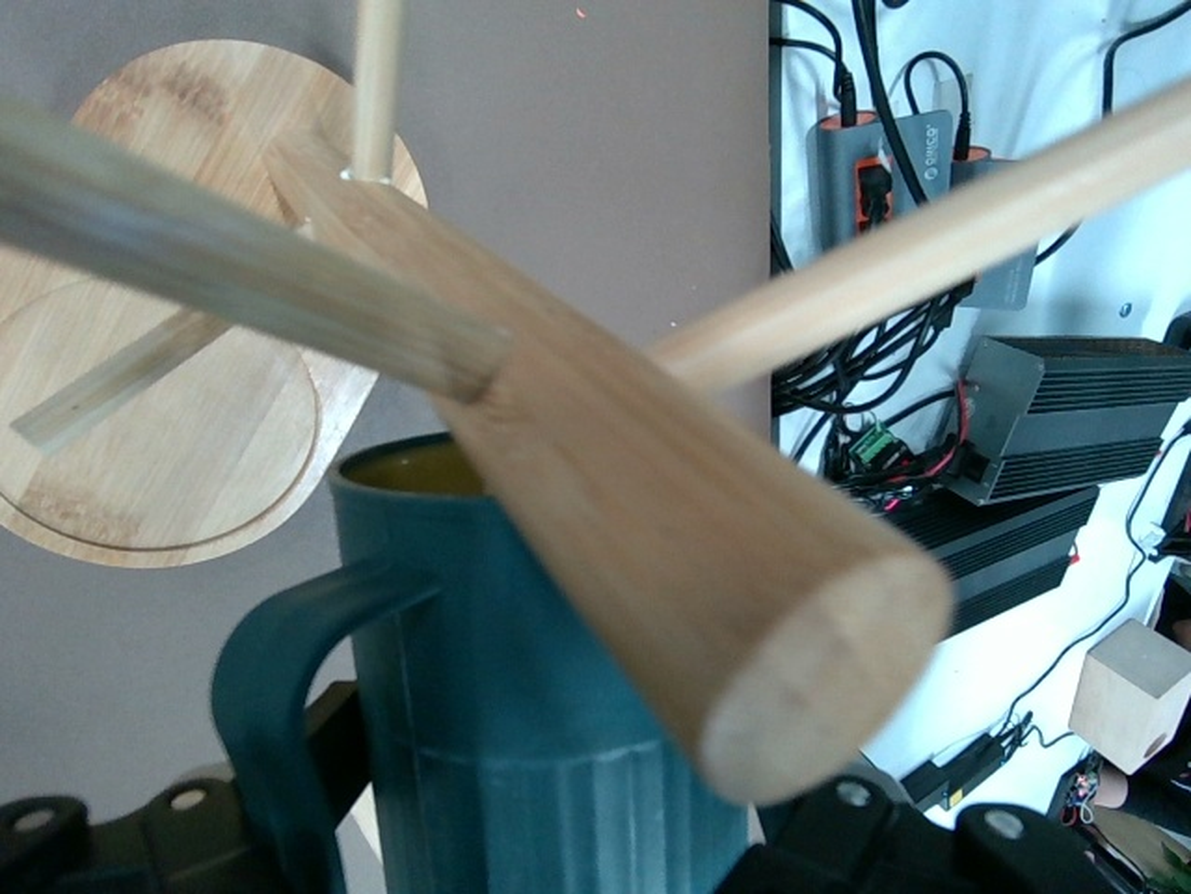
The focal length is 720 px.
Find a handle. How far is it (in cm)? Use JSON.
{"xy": [270, 660], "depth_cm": 8.7}
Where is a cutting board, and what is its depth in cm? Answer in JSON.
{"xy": [168, 433], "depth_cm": 29.0}
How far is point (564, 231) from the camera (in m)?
0.340
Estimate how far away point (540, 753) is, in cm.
10.3
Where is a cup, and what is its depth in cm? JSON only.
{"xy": [527, 773], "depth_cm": 10.4}
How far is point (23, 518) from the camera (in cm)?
28.4
